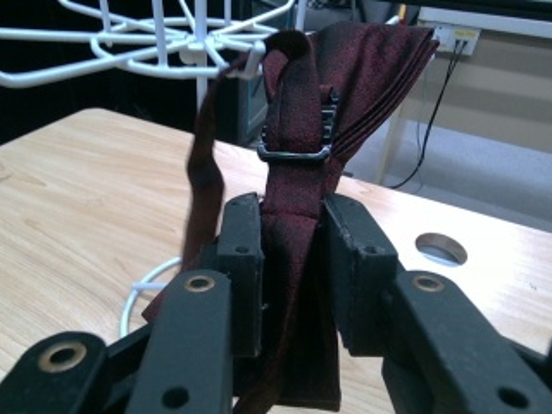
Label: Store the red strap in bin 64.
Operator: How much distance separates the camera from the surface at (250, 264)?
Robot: roughly 72 mm
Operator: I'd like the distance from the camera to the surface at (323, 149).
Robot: roughly 97 mm
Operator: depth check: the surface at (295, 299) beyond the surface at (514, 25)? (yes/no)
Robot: no
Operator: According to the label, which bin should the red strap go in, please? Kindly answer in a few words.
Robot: Bin 64
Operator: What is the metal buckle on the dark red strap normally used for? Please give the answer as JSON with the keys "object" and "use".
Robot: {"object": "buckle", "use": "fastening or adjusting a strap"}
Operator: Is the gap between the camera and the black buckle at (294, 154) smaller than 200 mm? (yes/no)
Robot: yes
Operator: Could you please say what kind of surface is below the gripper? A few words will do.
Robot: A light wood-look tabletop
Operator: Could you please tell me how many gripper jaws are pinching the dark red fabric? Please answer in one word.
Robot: Two
